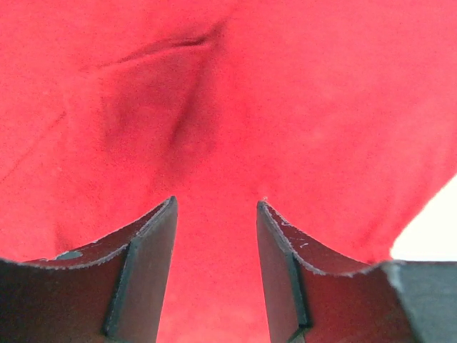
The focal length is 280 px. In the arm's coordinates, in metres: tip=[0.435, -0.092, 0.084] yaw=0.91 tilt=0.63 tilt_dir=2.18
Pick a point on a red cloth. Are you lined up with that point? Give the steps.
Red cloth: pixel (316, 107)
Where the gripper would land if lowered vertically: (201, 171)
Error right in the picture ≈ 0.092 m
Error up in the picture ≈ 0.048 m
Picture right, in the arm's axes = (cos(yaw), sin(yaw)) = (cos(0.91), sin(0.91)) = (0.614, 0.790)
Picture up, in the arm's axes = (-sin(yaw), cos(yaw)) = (-0.790, 0.614)
Move = error right × picture right + error up × picture up = 0.092 × (0.614, 0.790) + 0.048 × (-0.790, 0.614) = (0.019, 0.102) m
New position = tip + move = (0.435, -0.092) + (0.019, 0.102) = (0.454, 0.010) m
Distance to move = √(0.019² + 0.102²) = 0.104 m
Lined up (within 0.02 m)? 0.104 ≥ 0.02, so no
